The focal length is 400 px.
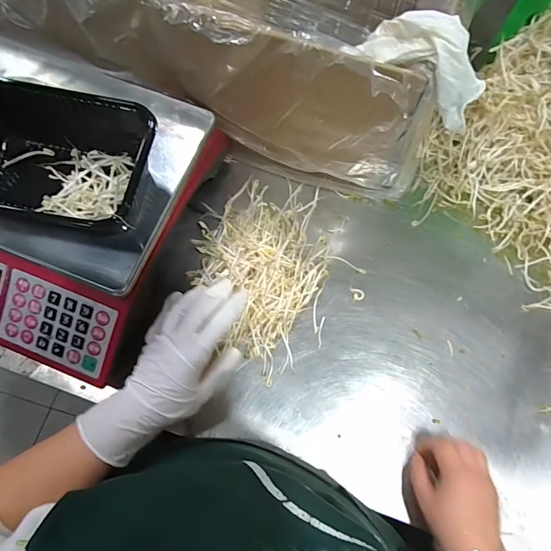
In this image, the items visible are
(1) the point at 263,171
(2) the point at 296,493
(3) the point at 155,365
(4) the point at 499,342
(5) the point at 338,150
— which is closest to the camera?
(2) the point at 296,493

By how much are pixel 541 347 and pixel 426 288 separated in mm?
148

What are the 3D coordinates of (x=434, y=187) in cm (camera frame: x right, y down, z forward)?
(21.1, -11.6, 52.7)

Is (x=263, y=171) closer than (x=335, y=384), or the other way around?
(x=335, y=384)

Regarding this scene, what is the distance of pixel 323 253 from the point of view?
19.32 inches

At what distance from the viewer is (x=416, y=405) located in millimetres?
439

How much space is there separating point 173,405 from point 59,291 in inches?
6.47

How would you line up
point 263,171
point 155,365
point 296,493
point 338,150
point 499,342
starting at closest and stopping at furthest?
point 296,493
point 155,365
point 338,150
point 499,342
point 263,171

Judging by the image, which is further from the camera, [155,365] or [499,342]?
[499,342]

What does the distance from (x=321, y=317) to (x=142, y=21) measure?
0.348 metres

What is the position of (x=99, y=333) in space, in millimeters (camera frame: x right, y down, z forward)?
(-175, 57, 395)

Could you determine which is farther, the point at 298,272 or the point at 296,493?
the point at 298,272

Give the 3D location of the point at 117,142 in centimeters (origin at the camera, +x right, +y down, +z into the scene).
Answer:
(-15.4, -12.9, 38.6)

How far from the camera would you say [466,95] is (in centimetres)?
35.5

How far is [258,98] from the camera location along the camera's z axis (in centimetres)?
39.5

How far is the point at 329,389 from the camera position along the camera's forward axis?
1.456 feet

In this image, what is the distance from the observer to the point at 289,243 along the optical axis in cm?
48.6

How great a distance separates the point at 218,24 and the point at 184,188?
0.152m

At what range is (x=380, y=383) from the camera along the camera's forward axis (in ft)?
1.465

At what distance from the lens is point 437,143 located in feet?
1.777

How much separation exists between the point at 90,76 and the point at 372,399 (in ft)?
1.531

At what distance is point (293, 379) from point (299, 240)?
166mm

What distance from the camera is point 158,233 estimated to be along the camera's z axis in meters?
0.394
